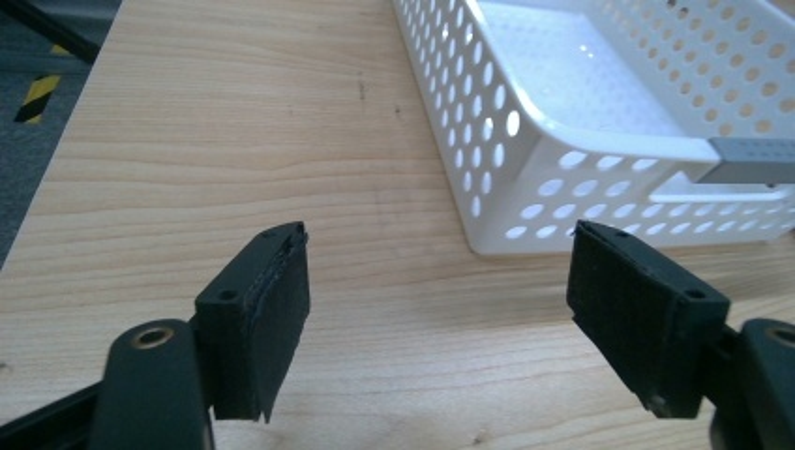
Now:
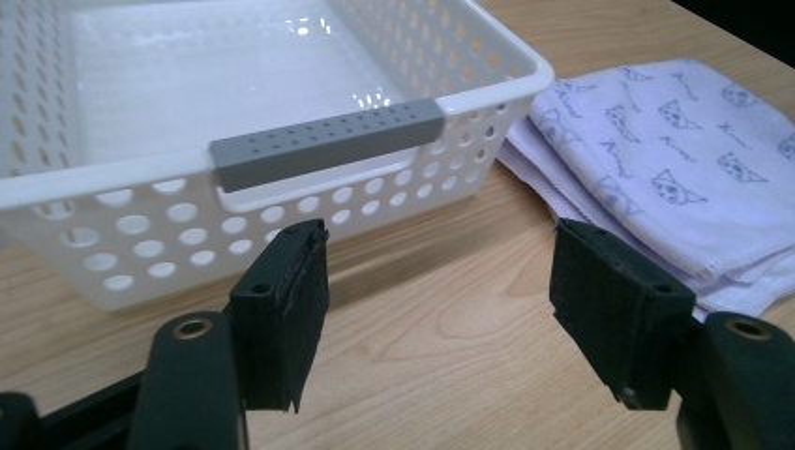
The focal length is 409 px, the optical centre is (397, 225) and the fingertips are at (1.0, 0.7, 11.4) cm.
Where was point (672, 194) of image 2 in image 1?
out of view
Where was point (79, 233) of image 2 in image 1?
[551, 184]
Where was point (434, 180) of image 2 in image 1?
[764, 218]
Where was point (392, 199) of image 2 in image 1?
[723, 225]
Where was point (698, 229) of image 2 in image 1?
out of view
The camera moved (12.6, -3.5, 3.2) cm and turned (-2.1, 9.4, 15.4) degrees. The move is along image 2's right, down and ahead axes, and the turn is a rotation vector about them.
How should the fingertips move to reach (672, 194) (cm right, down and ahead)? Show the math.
Match in image 1: out of view, so can't triangulate
Depth by eye ≈ 22.7 cm
Right of the camera ≈ 15.4 cm
Down from the camera ≈ -1.8 cm
Offset = (right, down, depth) − fingertips = (15.4, -1.8, 22.7) − (1.0, 0.7, 11.4) = (14.4, -2.5, 11.3) cm
Is that point where the fingertips would close? no
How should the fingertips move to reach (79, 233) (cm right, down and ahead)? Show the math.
Match in image 1: (551, 184)
Lens distortion: small
With the camera's turn undone = (551, 184) rotated by (2.1, -9.4, -15.4) degrees = (462, 142)
Disparity in x = 462 − 79 = 383 px
Pixels from centre = 462 − 397 = 65 px
Depth = (focal length × move right − pixels from centre × move ahead) ÷ disparity = (409 × 12.6 − 65 × 3.2) ÷ 383 = (5153.4 − 208) ÷ 383 = 4945.4 ÷ 383 = 12.9 cm
Right of the camera ≈ -10.2 cm
Down from the camera ≈ 0.3 cm
Offset = (right, down, depth) − fingertips = (-10.2, 0.3, 12.9) − (1.0, 0.7, 11.4) = (-11.2, -0.4, 1.5) cm
Is that point where the fingertips would close? no
